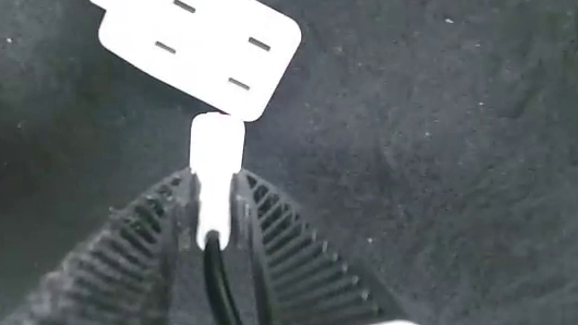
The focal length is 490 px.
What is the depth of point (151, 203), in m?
0.12
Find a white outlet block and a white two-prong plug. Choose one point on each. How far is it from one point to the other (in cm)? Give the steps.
White outlet block: at (192, 40), depth ≈ 13.1 cm
White two-prong plug: at (216, 166), depth ≈ 13.3 cm
Gap across the image ≈ 3.4 cm
Depth gap = 13.3 − 13.1 = 0.2 cm
Distance = √(gap across the image² + depth gap²) = √(3.4² + 0.2²) = 3.4 cm
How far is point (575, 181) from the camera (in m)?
0.16
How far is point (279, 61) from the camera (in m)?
0.13
